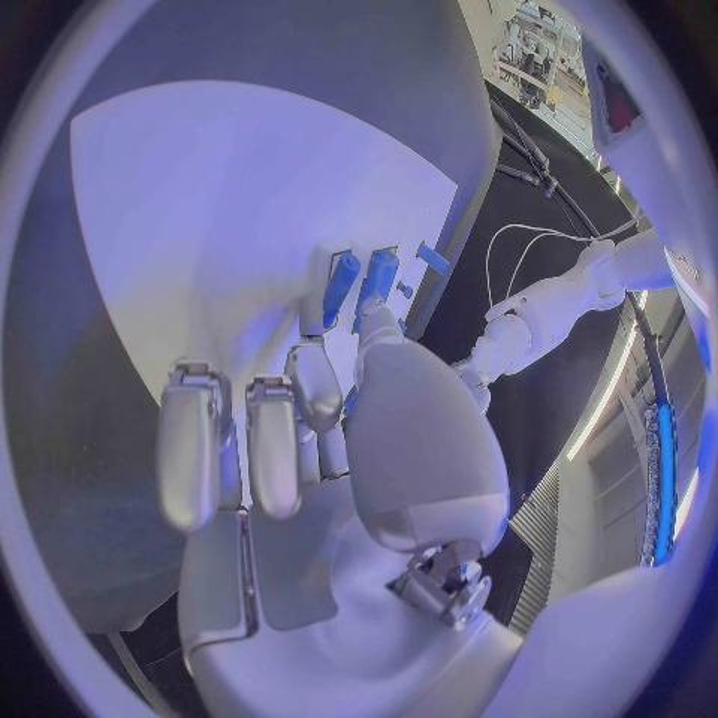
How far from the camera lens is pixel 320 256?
0.125m

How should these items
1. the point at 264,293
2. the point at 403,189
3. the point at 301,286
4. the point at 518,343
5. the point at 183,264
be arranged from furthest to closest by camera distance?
the point at 518,343
the point at 403,189
the point at 301,286
the point at 264,293
the point at 183,264

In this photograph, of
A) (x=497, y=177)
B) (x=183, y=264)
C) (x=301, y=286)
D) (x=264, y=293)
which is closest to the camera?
(x=183, y=264)

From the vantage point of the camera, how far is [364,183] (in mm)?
117

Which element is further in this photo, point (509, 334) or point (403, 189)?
point (509, 334)

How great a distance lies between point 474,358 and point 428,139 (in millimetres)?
284

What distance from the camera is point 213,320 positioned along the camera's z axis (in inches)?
3.38

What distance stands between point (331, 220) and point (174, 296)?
9.4 centimetres

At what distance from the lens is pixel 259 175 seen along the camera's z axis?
0.068m

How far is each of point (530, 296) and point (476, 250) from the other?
378 mm

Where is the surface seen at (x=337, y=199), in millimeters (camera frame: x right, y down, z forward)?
(-9, -78, 109)

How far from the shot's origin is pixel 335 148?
8.7 cm

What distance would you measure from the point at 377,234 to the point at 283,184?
0.101m

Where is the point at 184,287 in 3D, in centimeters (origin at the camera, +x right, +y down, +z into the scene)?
(-7.1, -2.4, 6.6)

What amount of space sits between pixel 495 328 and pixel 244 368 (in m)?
0.370

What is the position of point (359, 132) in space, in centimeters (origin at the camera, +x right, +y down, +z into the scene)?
(0.5, -10.6, 9.0)

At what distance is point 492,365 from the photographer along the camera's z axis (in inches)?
11.95

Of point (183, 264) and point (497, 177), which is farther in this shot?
point (497, 177)

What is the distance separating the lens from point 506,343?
11.27 inches

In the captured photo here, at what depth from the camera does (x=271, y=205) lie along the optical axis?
0.264 ft

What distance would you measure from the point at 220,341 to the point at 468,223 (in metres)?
0.621

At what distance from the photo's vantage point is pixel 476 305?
0.659 metres

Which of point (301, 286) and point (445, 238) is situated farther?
point (445, 238)
